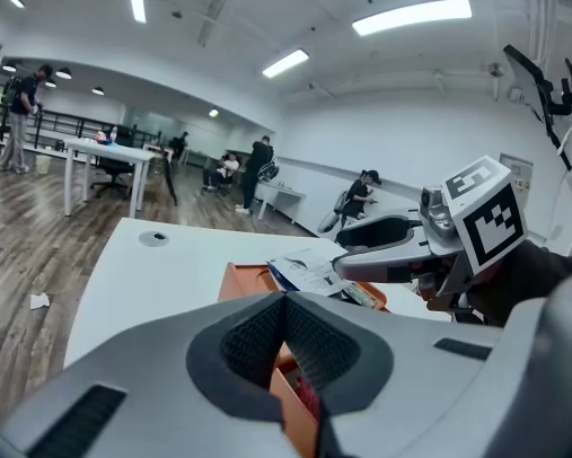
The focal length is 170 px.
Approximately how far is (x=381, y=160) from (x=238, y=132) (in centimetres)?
459.7

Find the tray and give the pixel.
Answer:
[245, 281]

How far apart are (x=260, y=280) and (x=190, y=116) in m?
5.928

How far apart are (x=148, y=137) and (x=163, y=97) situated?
4.032 feet

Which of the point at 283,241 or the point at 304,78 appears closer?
the point at 283,241

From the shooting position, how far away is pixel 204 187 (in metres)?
3.894

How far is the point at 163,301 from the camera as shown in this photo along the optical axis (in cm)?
20.8

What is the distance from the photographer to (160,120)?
12.330 ft

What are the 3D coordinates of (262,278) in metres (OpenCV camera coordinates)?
(-0.033, 0.069, 0.237)

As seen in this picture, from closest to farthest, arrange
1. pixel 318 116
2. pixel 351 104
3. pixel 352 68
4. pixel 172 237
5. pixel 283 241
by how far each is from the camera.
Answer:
1. pixel 172 237
2. pixel 283 241
3. pixel 352 68
4. pixel 351 104
5. pixel 318 116

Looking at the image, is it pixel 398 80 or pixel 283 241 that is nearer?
pixel 283 241

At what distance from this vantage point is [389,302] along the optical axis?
423mm

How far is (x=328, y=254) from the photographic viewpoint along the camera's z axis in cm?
65.0

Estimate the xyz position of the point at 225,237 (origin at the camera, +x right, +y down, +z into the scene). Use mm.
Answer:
(-172, 26, 468)

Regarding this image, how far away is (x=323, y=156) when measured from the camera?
3.326m

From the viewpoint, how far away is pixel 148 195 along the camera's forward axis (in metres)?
2.262

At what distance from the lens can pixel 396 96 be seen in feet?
6.863

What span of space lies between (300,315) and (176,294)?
0.229 metres
